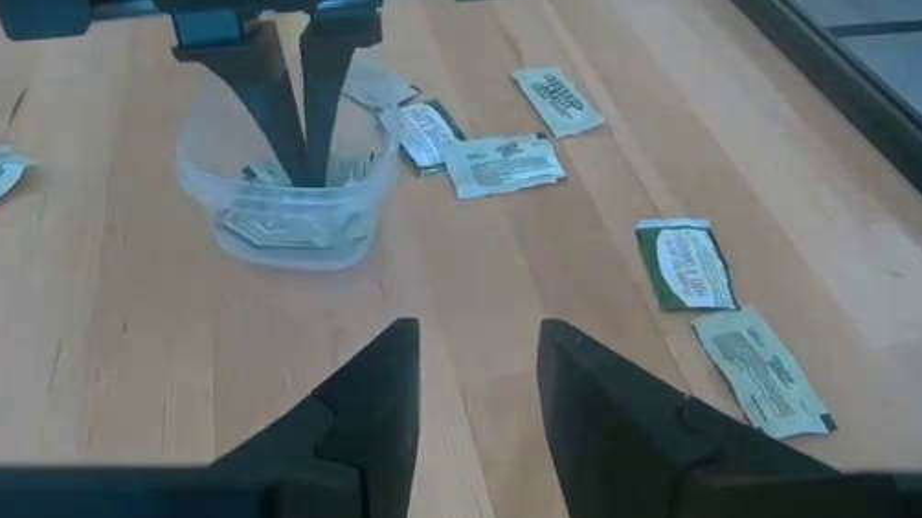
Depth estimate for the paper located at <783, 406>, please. 23.8 centimeters
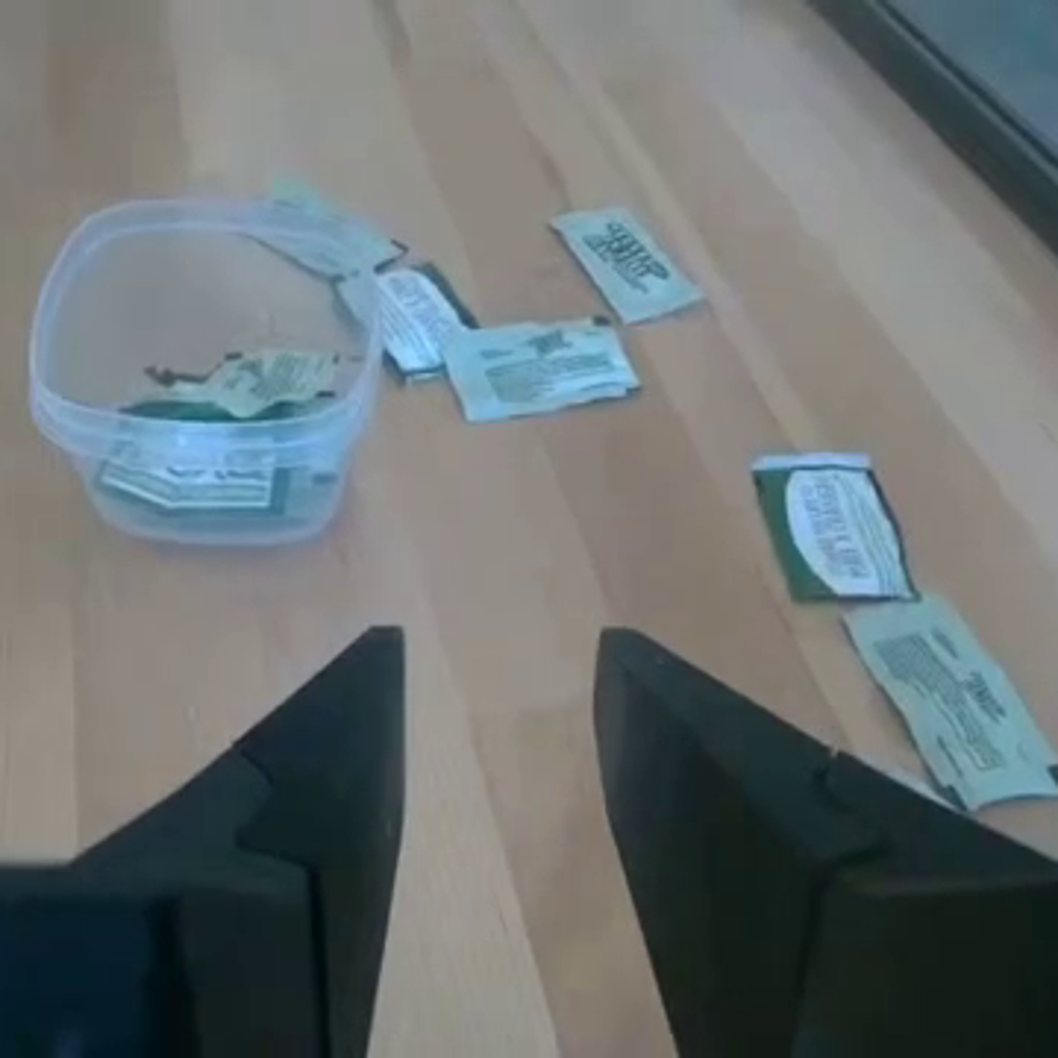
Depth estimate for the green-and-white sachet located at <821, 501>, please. 28.5 centimeters
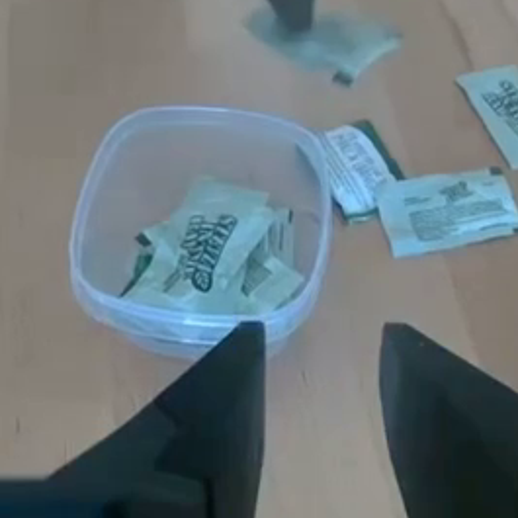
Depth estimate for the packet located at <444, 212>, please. 27.4 centimeters
